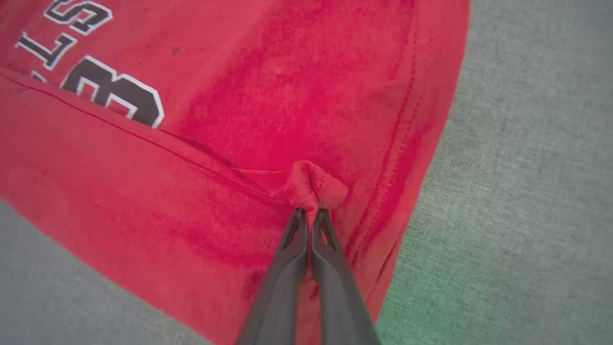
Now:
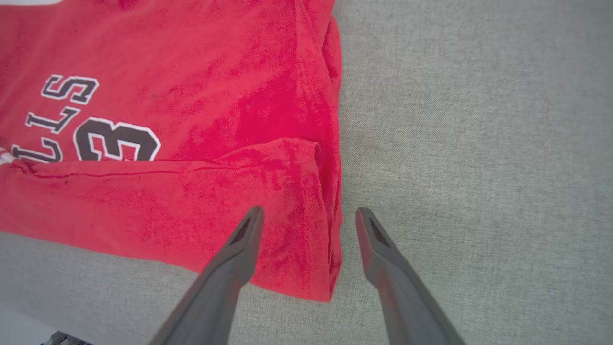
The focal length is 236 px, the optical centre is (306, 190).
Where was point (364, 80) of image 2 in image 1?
[437, 191]
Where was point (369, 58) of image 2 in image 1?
[453, 158]
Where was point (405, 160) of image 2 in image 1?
[471, 334]
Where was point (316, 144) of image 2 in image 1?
moved
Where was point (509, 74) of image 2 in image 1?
out of view
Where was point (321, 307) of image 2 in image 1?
out of view
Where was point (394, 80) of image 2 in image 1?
[483, 203]
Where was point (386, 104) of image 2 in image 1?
[463, 239]
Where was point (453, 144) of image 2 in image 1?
[547, 329]
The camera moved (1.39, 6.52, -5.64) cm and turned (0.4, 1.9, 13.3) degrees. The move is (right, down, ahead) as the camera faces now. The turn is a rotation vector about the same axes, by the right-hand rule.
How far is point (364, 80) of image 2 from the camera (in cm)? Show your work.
In image 1: (437, 191)
Lens distortion: small
With the camera's turn undone = (437, 191) rotated by (-0.4, -1.9, -13.3) degrees = (424, 164)
Disparity in y = 164 - 80 = 84 px
Pixels from centre = 164 - 190 = -26 px
Depth = (focal length × move down - pixels from centre × move ahead) / disparity = (236 × 6.52 - (-26) × (-5.64)) / 84 = (1538.72 - 146.64) / 84 = 1392.08 / 84 = 16.6 cm
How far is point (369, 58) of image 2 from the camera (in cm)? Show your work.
In image 1: (453, 158)
Lens distortion: small
With the camera's turn undone = (453, 158) rotated by (-0.4, -1.9, -13.3) degrees = (431, 129)
Disparity in y = 129 - 58 = 71 px
Pixels from centre = 129 - 190 = -61 px
Depth = (focal length × move down - pixels from centre × move ahead) / disparity = (236 × 6.52 - (-61) × (-5.64)) / 71 = (1538.72 - 344.04) / 71 = 1194.68 / 71 = 16.8 cm
